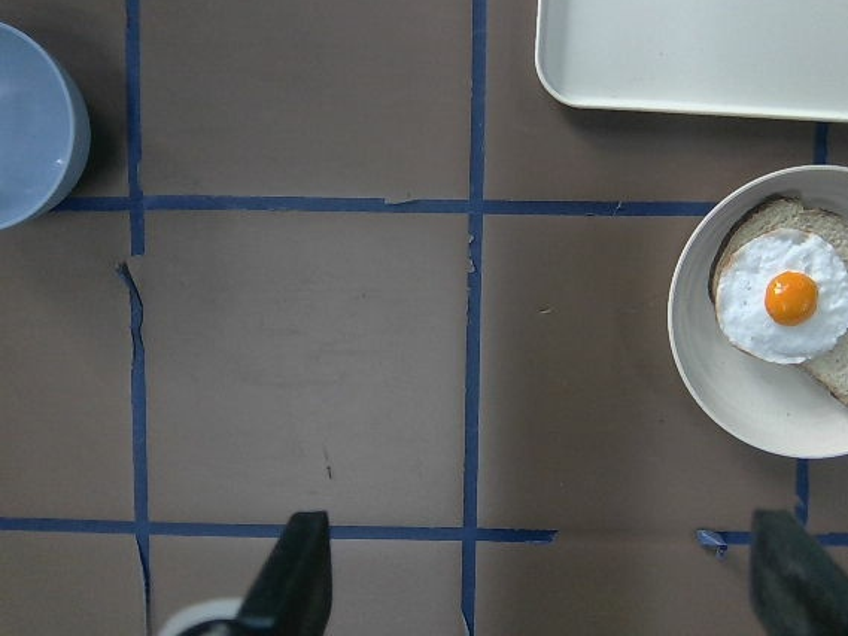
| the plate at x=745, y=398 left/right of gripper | Right. |
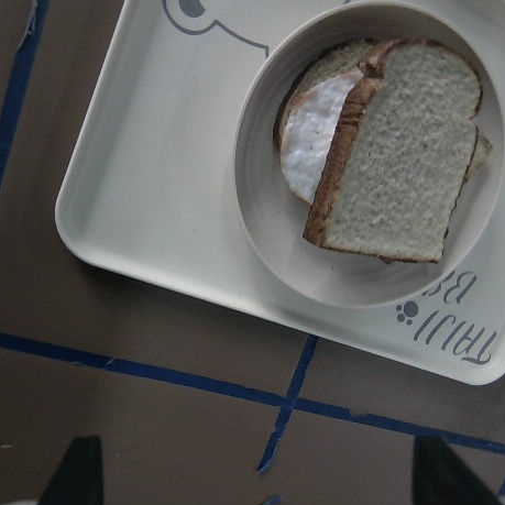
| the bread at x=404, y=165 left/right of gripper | Right. |
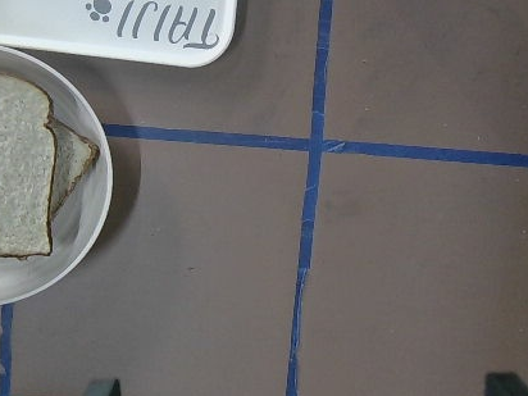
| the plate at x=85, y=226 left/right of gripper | Left. |
